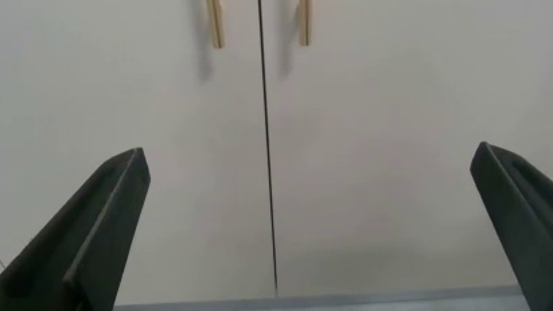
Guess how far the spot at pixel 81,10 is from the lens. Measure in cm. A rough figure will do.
I'd say 39 cm.
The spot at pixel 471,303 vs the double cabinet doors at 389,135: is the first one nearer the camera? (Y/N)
N
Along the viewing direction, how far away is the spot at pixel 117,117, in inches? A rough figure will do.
18 in from the camera.
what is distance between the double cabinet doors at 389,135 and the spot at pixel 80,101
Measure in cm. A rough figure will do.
That's roughly 33 cm.
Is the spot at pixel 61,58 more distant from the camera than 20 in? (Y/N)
N
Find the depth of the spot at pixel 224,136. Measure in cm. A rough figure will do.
I'd estimate 48 cm.
